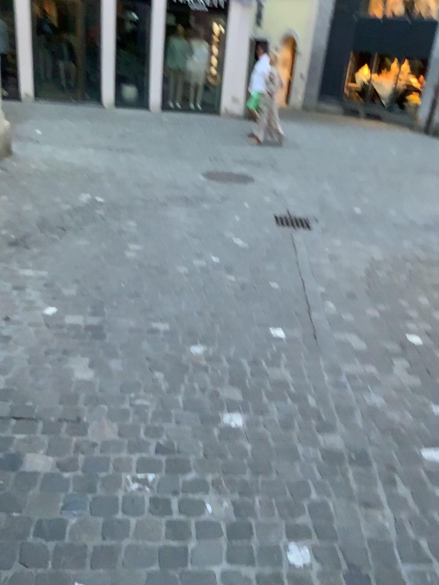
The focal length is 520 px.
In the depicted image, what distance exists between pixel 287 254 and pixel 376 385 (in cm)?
219

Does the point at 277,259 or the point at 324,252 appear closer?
the point at 277,259

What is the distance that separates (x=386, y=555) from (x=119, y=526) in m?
0.87

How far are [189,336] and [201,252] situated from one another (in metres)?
1.62

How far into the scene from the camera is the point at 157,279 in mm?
3846

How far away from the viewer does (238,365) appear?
9.09ft

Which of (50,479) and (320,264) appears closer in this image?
(50,479)

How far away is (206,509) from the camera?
181 centimetres

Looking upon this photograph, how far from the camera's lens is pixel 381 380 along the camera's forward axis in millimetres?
2781

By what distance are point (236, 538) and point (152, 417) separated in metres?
0.70

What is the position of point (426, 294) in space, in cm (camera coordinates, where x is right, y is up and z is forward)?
(162, -1, 410)

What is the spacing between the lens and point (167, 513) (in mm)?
1766

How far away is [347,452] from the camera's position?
2.18 metres

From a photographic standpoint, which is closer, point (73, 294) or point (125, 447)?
point (125, 447)

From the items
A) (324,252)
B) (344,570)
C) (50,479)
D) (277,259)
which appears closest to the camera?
(344,570)

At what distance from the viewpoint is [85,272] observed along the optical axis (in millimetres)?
3835

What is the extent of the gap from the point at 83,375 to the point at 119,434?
0.48m

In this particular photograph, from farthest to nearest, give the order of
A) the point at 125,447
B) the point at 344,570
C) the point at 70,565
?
the point at 125,447 → the point at 344,570 → the point at 70,565

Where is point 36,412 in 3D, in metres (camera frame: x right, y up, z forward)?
(-0.77, -0.50, 2.19)

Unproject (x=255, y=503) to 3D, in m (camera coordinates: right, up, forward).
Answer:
(0.13, -0.75, 1.86)

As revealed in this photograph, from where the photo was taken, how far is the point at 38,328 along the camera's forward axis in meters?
2.91

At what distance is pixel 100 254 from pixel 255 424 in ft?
7.86

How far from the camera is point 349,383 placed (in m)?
2.73
